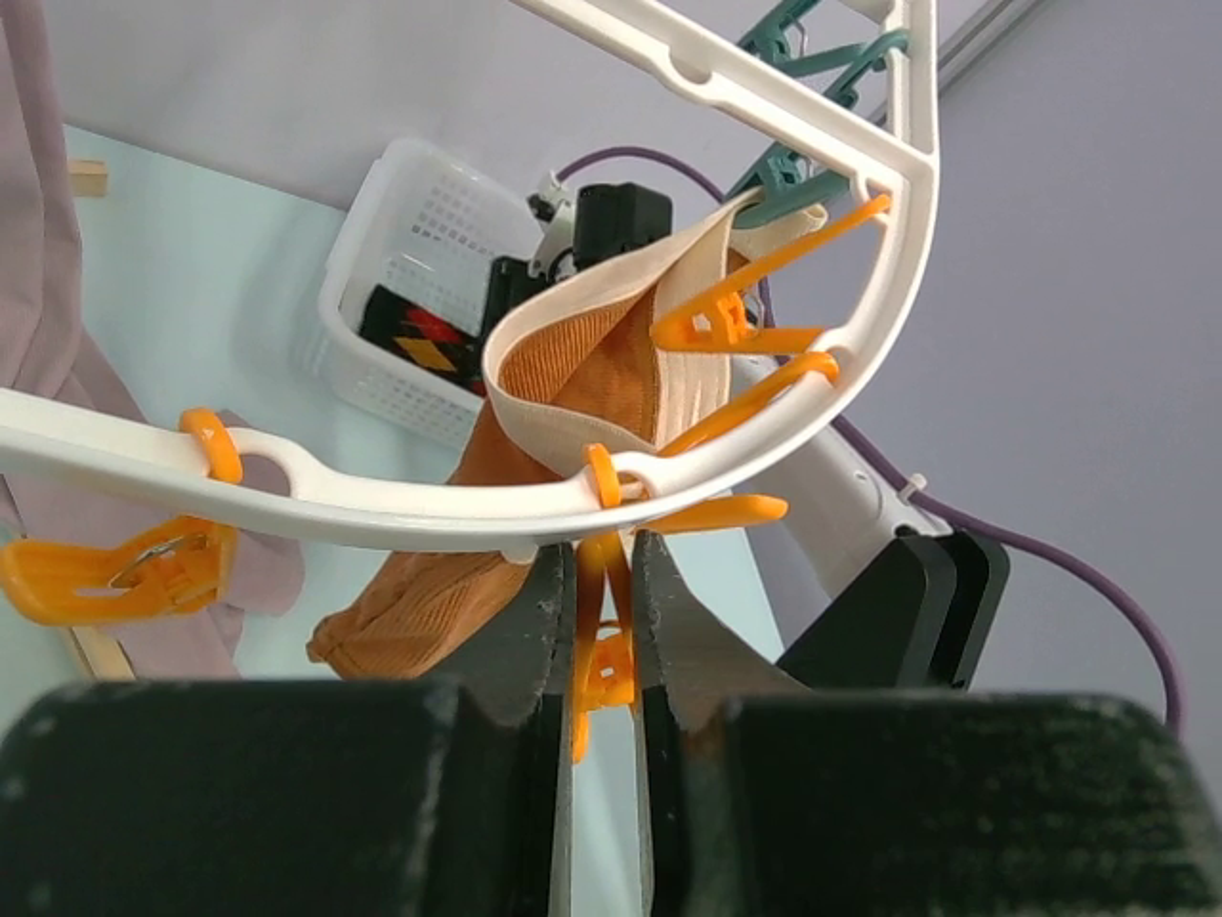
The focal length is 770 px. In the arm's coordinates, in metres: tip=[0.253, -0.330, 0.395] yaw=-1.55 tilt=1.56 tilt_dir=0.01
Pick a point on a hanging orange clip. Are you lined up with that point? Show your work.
Hanging orange clip: pixel (608, 660)
Spot straight below the gripper: (606, 559)
Offset right in the image ≈ 0.007 m
Offset up in the image ≈ -0.016 m
Image right, in the arm's axes = (cos(yaw), sin(yaw)) = (cos(-1.55), sin(-1.55)) = (0.021, -1.000)
Image up, in the arm's axes = (-sin(yaw), cos(yaw)) = (1.000, 0.021)
Move = offset right * image right + offset up * image up = 0.007 * (0.021, -1.000) + (-0.016) * (1.000, 0.021) = (-0.016, -0.007) m
Target = tip + move = (0.253, -0.330) + (-0.016, -0.007) = (0.237, -0.337) m
Length of the move = sqrt((-0.016)^2 + (-0.007)^2) = 0.017 m
Lined up (within 0.02 m)? 0.017 < 0.02, so yes
